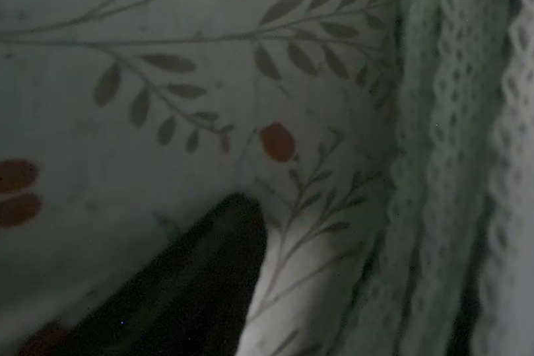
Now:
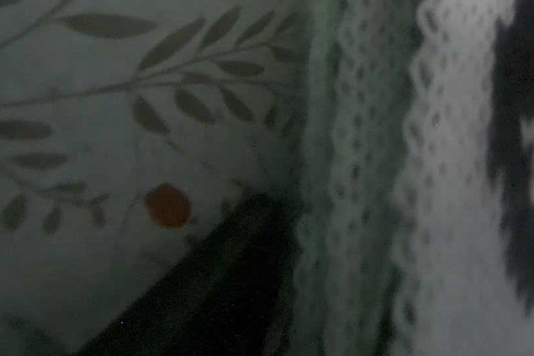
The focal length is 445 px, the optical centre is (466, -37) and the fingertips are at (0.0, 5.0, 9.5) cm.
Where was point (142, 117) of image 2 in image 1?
[261, 64]
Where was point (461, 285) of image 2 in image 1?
out of view
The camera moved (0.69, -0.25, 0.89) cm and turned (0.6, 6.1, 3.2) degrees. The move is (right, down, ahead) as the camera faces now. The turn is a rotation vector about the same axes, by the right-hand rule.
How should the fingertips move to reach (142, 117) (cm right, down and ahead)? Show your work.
Same point in image 1: (261, 64)
Lens distortion: small
With the camera's turn undone = (261, 64) rotated by (-0.6, -6.1, -3.2) degrees = (206, 88)
Disparity in x = 206 − 142 = 64 px
Pixels from centre = 206 − 466 = -260 px
Depth = (focal length × move right − pixels from centre × move ahead) / disparity = (445 × 0.69 − (-260) × 0.89) / 64 = (307.05 − (-231.4)) / 64 = 538.45 / 64 = 8.4 cm
Right of the camera ≈ -6.1 cm
Down from the camera ≈ 2.7 cm
Offset = (right, down, depth) − fingertips = (-6.1, 2.7, 8.4) − (0.0, 5.0, 9.5) = (-6.1, -2.3, -1.1) cm
Between the fingers? no
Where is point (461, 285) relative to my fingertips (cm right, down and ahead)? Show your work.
Same point in image 1: out of view, so can't triangulate
Depth by eye ≈ 6.2 cm
Right of the camera ≈ -0.1 cm
Down from the camera ≈ 4.2 cm
Offset = (right, down, depth) − fingertips = (-0.1, 4.2, 6.2) − (0.0, 5.0, 9.5) = (-0.1, -0.8, -3.3) cm
Between the fingers? no
